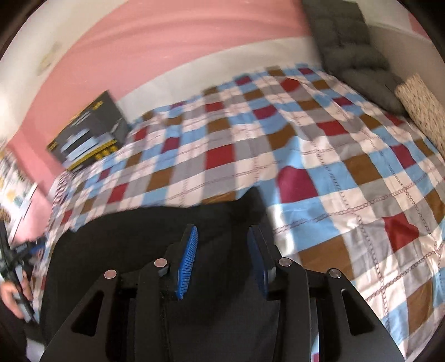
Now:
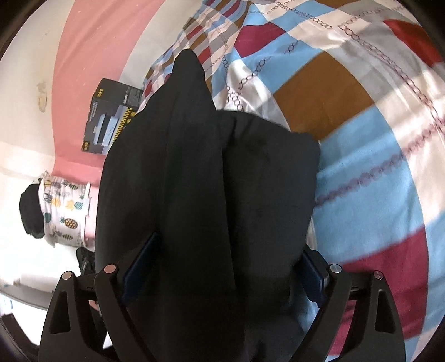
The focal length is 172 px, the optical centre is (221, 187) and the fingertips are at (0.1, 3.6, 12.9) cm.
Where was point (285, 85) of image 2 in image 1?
[308, 250]
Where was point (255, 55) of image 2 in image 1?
[291, 207]
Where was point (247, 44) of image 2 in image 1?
[286, 189]
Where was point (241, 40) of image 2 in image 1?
[282, 182]
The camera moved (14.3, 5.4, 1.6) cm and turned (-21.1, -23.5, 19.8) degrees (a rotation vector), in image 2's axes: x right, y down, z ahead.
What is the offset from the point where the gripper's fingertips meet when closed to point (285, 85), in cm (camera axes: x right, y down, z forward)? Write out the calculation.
Same point in image 1: (308, 250)
Lens distortion: too large to triangulate
Depth by eye ≈ 12.7 cm
Right of the camera ≈ 5.8 cm
Down from the camera ≈ -9.1 cm
Offset = (right, down, depth) − fingertips = (5.8, -9.1, 12.7) − (0.1, 3.6, 12.9) = (5.7, -12.7, -0.2) cm
If I closed now, would that point be between the fingertips? no
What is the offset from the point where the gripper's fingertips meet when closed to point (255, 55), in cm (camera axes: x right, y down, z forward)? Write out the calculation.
Same point in image 1: (291, 207)
Lens distortion: large, but it has little effect on this depth
With the camera's turn undone = (291, 207) rotated by (21.1, 23.5, -19.8) degrees = (396, 87)
Parallax in x = 396 − 255 = 141 px
Pixels from centre = 396 − 221 = 175 px
Depth = (focal length × move right − pixels from centre × move ahead) / parallax = (172 × 14.3 − 175 × 1.6) / 141 = (2459.6 − 280) / 141 = 2179.6 / 141 = 15.5 cm
Right of the camera ≈ 4.0 cm
Down from the camera ≈ -15.4 cm
Offset = (right, down, depth) − fingertips = (4.0, -15.4, 15.5) − (0.1, 3.6, 12.9) = (3.9, -19.0, 2.6) cm
If I closed now, would that point be between the fingertips? no
